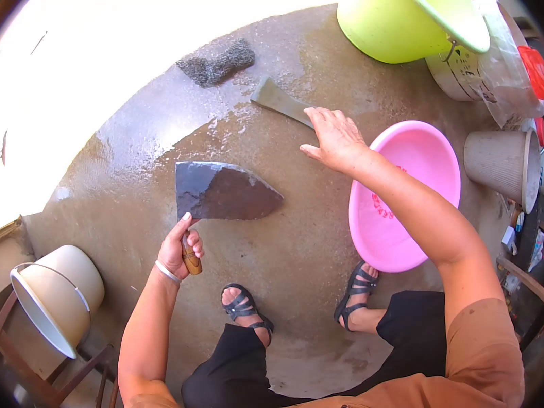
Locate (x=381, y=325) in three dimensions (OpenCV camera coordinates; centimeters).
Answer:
(24.5, 27.0, 35.9)

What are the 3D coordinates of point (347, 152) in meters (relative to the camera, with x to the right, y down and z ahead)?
(0.113, -0.078, 0.293)

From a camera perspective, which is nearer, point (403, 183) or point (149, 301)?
point (403, 183)

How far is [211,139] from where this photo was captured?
0.449 metres

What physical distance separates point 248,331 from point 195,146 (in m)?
0.439

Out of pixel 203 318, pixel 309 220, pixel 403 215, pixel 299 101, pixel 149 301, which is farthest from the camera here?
pixel 203 318

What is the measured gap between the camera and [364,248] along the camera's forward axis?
0.421m

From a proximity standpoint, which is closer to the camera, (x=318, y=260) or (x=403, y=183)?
(x=403, y=183)

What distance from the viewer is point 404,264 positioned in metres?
0.432

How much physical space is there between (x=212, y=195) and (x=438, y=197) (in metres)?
0.394

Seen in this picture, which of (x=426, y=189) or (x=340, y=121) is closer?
(x=426, y=189)

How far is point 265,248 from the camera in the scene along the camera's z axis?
1.758 ft

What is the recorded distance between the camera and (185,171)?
1.266 ft

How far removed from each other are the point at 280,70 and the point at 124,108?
1.339ft

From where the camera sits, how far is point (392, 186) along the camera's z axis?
0.823ft

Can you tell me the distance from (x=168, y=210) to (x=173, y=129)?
203 millimetres

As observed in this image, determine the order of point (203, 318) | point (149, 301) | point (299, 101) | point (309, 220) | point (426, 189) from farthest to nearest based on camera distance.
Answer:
point (203, 318)
point (309, 220)
point (299, 101)
point (149, 301)
point (426, 189)

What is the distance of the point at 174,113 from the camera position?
0.425 metres

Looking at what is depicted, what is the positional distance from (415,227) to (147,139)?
57.8 centimetres

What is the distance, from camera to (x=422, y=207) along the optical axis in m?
0.223

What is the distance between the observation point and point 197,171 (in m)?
0.396

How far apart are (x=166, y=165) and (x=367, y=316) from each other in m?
0.648

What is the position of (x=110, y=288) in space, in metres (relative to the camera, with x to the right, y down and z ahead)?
(-0.570, 0.295, 0.524)
